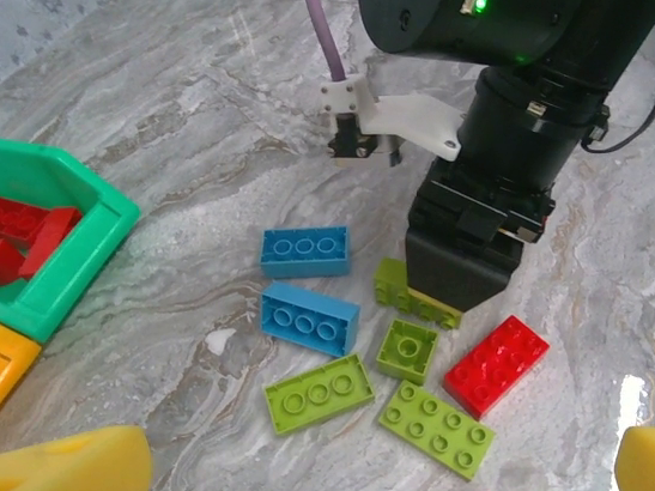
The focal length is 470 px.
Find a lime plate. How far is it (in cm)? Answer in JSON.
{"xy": [437, 430], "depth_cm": 27.8}
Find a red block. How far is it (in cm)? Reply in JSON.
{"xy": [497, 364], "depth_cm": 29.0}
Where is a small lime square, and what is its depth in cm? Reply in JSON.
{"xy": [407, 350], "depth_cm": 30.2}
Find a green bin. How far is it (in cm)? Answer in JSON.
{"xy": [59, 278], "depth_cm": 31.8}
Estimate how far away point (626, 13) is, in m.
0.177
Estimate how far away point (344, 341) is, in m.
0.312
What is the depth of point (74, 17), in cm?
60.0
